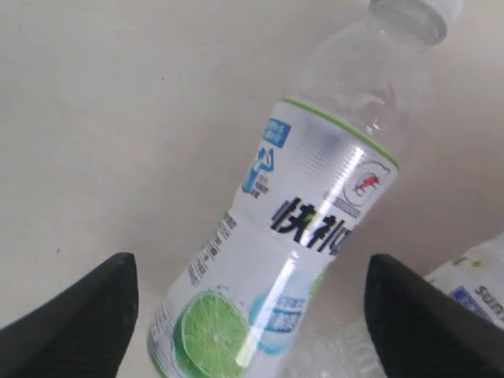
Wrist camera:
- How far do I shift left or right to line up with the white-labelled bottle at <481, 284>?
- Roughly 95 millimetres to the right.
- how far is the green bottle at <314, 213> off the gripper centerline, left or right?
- 28 millimetres to the right, roughly.
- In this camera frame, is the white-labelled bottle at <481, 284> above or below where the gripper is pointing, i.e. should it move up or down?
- The answer is down.
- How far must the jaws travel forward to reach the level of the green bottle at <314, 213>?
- Estimated 57 millimetres.
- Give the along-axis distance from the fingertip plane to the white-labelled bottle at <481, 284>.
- 35 millimetres forward.
